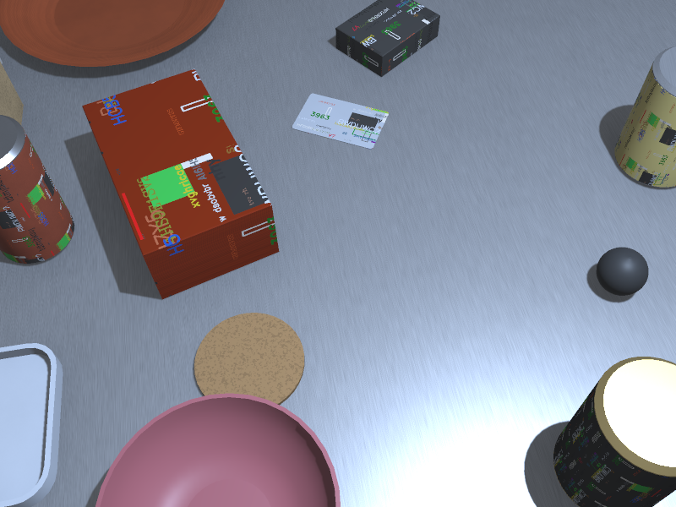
what is distance of the coaster at <250, 358> to the camera
Report lengths in mm. Roughly is fine.

542 mm.

i need the depth for the ball at <622, 271>
Report lengths in mm. Roughly is fine.

544 mm.

the depth at the box at <387, 34>? Report lengths in mm. Roughly is fine.

725 mm.

distance from camera to point <374, 164>? Report lengths in mm. Roughly is fine.

660 mm.

